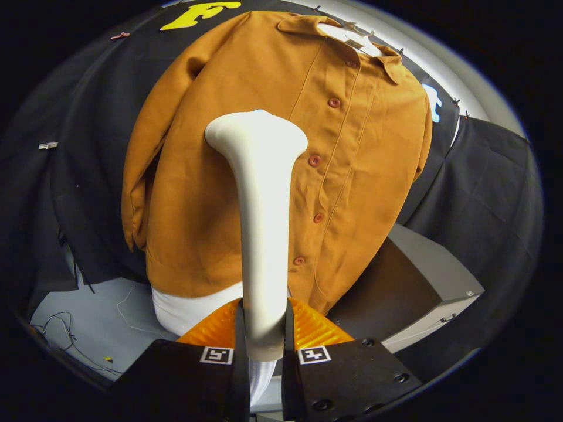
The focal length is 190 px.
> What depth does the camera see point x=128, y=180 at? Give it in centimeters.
20.1 centimeters
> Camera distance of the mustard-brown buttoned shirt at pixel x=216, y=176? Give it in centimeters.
21.5 centimeters
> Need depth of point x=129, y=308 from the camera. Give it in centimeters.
71.6 centimeters
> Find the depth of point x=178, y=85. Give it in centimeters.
16.2 centimeters
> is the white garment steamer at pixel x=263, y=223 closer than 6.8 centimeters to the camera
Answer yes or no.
no
